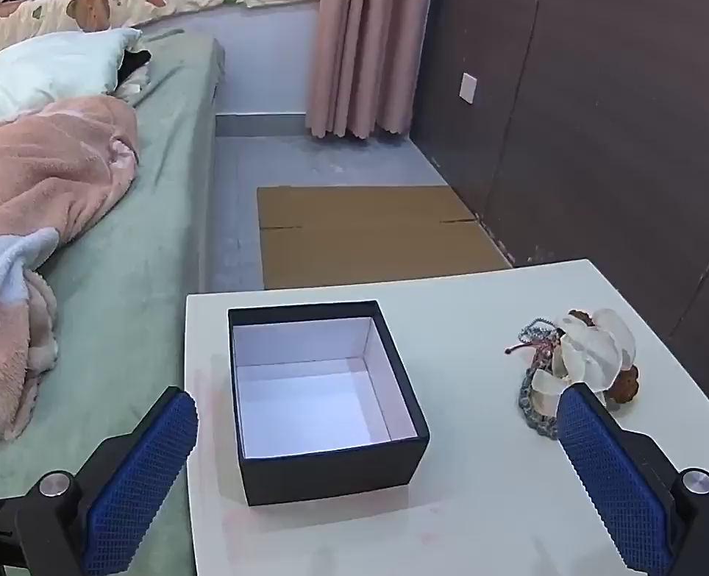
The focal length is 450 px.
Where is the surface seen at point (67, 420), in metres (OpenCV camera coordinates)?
(-0.209, 0.099, 0.271)

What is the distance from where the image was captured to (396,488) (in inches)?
10.72

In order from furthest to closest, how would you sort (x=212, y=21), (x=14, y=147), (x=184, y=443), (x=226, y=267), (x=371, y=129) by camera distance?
(x=371, y=129), (x=212, y=21), (x=226, y=267), (x=14, y=147), (x=184, y=443)

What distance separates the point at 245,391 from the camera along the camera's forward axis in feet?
1.04

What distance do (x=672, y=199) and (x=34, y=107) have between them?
1.17 meters

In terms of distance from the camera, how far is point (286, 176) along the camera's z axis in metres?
1.53

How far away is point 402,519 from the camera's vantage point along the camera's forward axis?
0.26 meters

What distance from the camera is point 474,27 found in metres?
1.30

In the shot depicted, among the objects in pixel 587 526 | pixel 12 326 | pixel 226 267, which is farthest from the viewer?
pixel 226 267

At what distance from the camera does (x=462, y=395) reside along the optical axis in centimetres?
33.7

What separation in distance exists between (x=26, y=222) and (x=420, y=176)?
1.46m

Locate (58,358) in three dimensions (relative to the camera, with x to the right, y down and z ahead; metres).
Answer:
(-0.243, 0.061, 0.310)

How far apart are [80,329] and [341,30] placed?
146.9 cm

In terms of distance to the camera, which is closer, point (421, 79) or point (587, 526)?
point (587, 526)

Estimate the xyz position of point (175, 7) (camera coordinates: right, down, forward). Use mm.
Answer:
(-685, -1031, 1355)

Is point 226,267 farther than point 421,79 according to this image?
No

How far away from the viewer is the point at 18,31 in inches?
46.74

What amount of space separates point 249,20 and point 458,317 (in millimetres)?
1567

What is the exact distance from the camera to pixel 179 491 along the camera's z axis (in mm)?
255

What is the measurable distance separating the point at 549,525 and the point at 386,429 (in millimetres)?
134

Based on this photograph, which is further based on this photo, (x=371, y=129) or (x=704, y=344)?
(x=371, y=129)

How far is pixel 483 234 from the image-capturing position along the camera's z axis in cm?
137.5

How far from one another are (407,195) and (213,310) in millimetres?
1227
